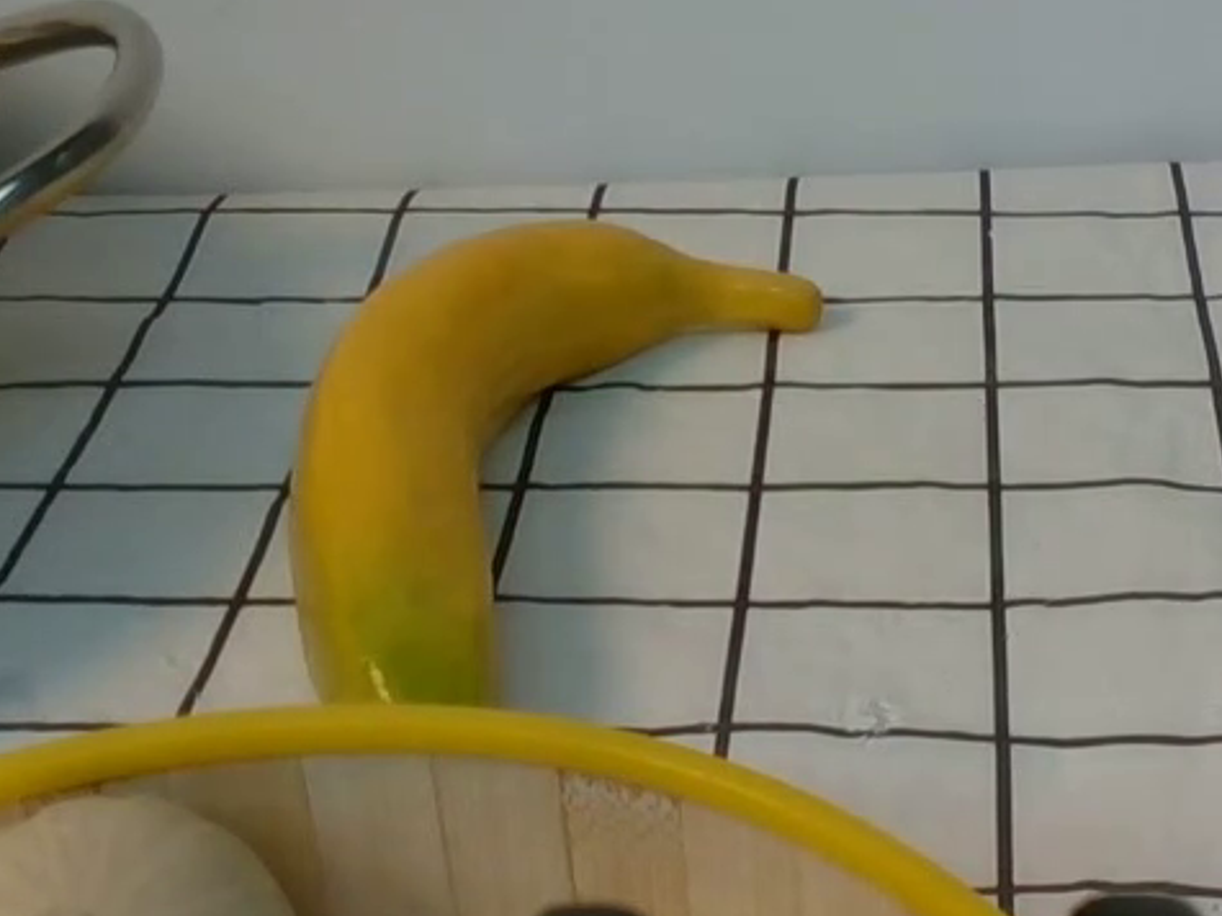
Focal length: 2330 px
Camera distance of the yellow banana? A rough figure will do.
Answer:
Approximately 39 cm.
